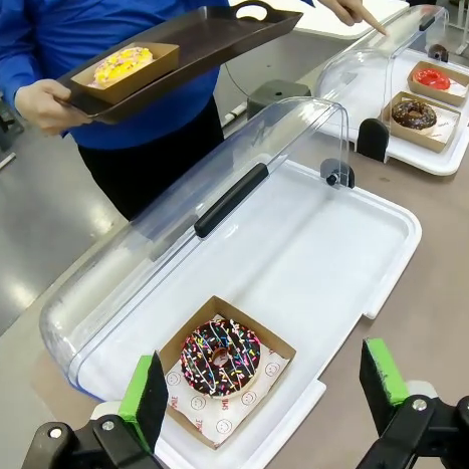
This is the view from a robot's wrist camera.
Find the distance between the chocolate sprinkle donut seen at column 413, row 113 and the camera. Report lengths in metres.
0.621
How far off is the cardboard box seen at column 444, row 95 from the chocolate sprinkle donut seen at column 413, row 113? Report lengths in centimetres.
13.8
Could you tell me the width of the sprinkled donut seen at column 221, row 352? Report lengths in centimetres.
9.2
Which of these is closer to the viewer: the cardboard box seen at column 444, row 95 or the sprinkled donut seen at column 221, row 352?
sprinkled donut
